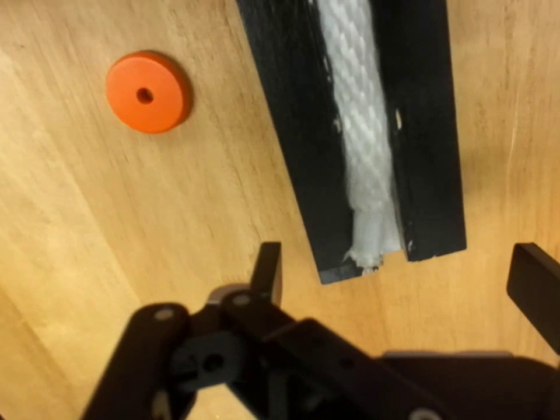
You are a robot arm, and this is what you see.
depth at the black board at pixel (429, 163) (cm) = 17.3
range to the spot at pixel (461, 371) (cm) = 8.7
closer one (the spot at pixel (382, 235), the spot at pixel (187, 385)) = spot at pixel (187, 385)
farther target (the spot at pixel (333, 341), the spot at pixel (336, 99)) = spot at pixel (336, 99)
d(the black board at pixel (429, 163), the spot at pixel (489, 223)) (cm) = 10.2
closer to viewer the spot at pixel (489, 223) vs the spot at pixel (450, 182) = spot at pixel (450, 182)
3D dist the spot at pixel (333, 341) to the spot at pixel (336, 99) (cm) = 10.1
